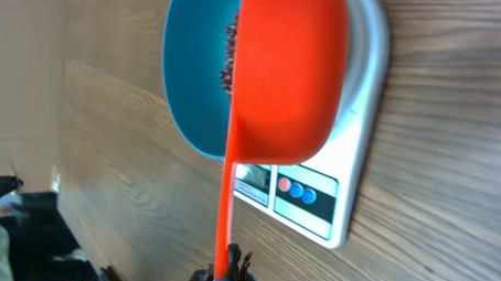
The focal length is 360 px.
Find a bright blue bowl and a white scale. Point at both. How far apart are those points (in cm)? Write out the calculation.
Bright blue bowl: pixel (204, 6), depth ~ 31.3 cm
White scale: pixel (301, 193), depth ~ 31.0 cm
Difference in the image plane ~ 18.4 cm
Depth difference = 31.3 - 31.0 = 0.3 cm
Total distance = sqrt(difference in the image plane**2 + depth difference**2) = sqrt(18.4**2 + 0.3**2) = 18.4 cm
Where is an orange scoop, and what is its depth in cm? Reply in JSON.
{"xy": [292, 46], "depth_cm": 10.0}
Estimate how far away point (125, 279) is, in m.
0.659
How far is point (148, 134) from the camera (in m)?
0.569
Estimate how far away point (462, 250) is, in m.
0.231
